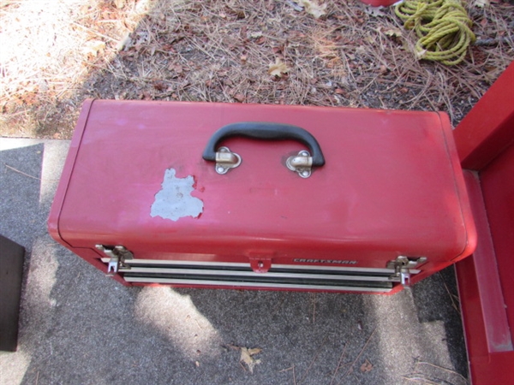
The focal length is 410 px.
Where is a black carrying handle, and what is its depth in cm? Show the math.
Position in the image: (265, 135)
Edges: (212, 134), (317, 141)
Apparent size = √((317 − 212)² + (141 − 134)²) = 105 px
Physical size ≈ 12.9 cm
Depth = focal length × physical size / apparent size = 410 × 12.9 / 105 = 50.4 cm
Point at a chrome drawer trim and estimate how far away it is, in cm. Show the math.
Position in the image: (255, 284)
Edges: (127, 279), (391, 289)
Apparent size = √((391 − 127)² + (289 − 279)²) = 264 px
Physical size ≈ 43.1 cm
Depth = focal length × physical size / apparent size = 410 × 43.1 / 264 = 66.9 cm
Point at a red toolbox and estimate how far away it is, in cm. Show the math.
Position in the image: (261, 196)
Edges: (59, 189), (467, 203)
Apparent size = √((467 − 59)² + (203 − 189)²) = 408 px
Physical size ≈ 50.3 cm
Depth = focal length × physical size / apparent size = 410 × 50.3 / 408 = 50.5 cm
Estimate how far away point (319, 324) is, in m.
0.700
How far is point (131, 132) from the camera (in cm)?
52.7
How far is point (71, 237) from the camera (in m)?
0.483
